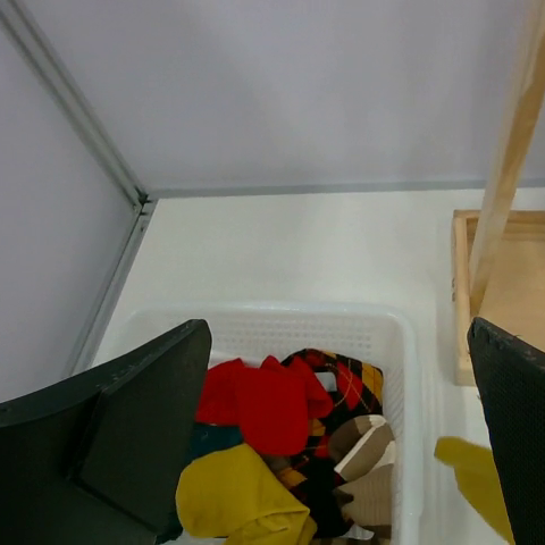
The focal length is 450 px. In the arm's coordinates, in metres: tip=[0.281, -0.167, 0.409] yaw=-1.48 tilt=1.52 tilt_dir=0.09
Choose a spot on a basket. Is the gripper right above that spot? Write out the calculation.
Basket: pixel (369, 334)
Going straight down, the gripper lands at: (369, 505)
Offset right in the image: about 0.008 m
Offset up in the image: about 0.174 m
Image right, in the arm's axes = (cos(yaw), sin(yaw)) = (cos(-1.48), sin(-1.48)) = (0.091, -0.996)
Image up, in the arm's axes = (-sin(yaw), cos(yaw)) = (0.996, 0.091)
Move = offset right * image right + offset up * image up = 0.008 * (0.091, -0.996) + 0.174 * (0.996, 0.091) = (0.174, 0.008) m
New position = tip + move = (0.281, -0.167) + (0.174, 0.008) = (0.455, -0.159) m
Length of the move = sqrt(0.174^2 + 0.008^2) = 0.174 m
Lined up (within 0.02 m)? 0.174 >= 0.02, so no
